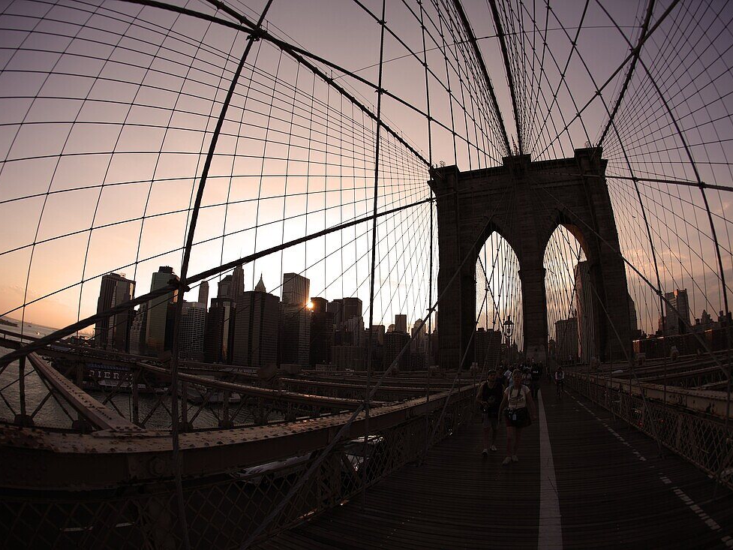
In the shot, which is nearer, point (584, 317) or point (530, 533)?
point (530, 533)

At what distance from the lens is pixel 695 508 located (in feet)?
11.2

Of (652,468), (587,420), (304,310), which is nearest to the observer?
(652,468)

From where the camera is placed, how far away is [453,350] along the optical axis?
3104cm

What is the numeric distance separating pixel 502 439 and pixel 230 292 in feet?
18.1

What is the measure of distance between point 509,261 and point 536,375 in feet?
31.0

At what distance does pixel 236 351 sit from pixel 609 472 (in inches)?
220

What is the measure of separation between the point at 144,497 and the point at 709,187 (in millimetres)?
5345

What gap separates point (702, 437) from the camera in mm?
4721

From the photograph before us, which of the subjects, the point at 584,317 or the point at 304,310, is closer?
the point at 304,310

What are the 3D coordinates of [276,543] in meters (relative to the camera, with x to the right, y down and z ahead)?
(-0.61, 1.82, 2.74)

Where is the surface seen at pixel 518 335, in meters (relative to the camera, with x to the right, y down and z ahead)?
(12.41, 4.95, 32.58)

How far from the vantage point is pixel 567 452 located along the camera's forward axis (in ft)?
20.7

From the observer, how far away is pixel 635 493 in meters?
4.02

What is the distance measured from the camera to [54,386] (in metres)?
4.34

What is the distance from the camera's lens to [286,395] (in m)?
4.86

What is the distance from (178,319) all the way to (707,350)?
4524 millimetres

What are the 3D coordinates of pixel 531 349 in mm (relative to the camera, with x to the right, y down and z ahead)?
(11946, 5369, 28920)

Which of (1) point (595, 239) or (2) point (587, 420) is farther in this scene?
(1) point (595, 239)

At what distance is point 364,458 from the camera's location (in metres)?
3.58

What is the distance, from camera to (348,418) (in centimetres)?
369

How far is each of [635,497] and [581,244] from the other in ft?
103

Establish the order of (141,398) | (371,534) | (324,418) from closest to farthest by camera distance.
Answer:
(371,534) < (324,418) < (141,398)
